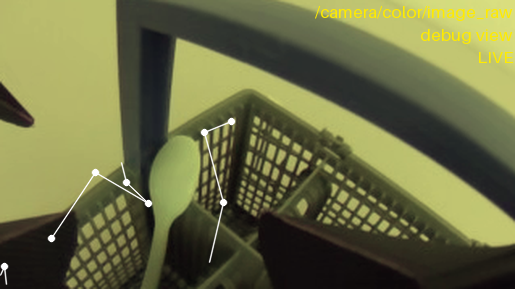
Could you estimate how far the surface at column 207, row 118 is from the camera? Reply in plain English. Close to 190 millimeters.
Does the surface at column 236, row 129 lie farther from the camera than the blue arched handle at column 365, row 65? Yes.
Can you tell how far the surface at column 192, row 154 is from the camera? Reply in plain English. It's roughly 148 millimeters from the lens.
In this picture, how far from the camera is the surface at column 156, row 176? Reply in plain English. About 146 millimeters.
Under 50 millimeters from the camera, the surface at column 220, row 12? No.
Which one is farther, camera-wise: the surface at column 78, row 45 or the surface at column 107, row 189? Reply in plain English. The surface at column 78, row 45 is farther.
